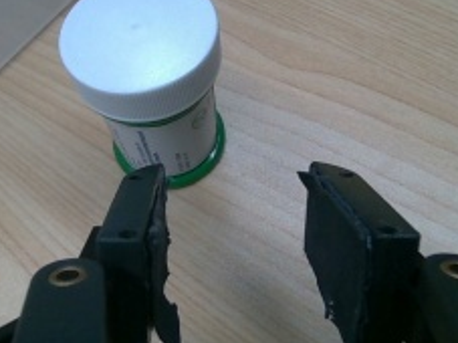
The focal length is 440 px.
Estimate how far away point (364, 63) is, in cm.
16.5
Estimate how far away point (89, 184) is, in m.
0.151
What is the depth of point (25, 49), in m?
0.181
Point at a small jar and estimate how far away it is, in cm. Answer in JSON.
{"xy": [140, 27], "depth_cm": 10.9}
